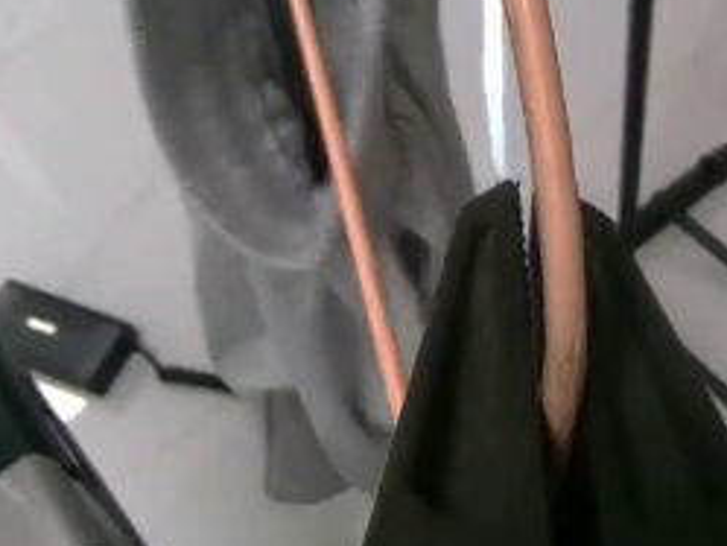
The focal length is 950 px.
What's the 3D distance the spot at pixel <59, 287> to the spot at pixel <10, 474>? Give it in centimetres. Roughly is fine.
101 centimetres.
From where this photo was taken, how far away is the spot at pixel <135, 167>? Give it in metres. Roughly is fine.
1.45 metres.
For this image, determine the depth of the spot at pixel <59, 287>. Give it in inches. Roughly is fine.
53 inches.
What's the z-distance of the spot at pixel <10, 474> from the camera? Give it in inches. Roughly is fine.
15 inches.
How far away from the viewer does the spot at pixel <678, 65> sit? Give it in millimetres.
1386 millimetres.
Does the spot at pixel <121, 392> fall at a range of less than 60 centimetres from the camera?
No.
